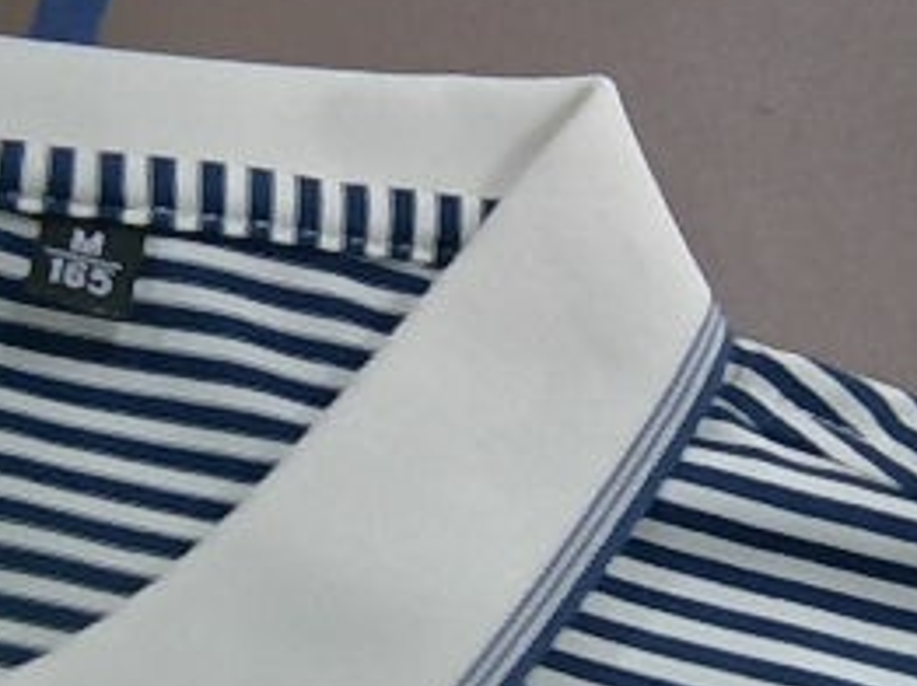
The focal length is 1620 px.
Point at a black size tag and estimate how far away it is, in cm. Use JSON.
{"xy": [85, 267], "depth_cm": 21.9}
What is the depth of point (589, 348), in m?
0.220
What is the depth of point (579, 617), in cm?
21.3
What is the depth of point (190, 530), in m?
0.212
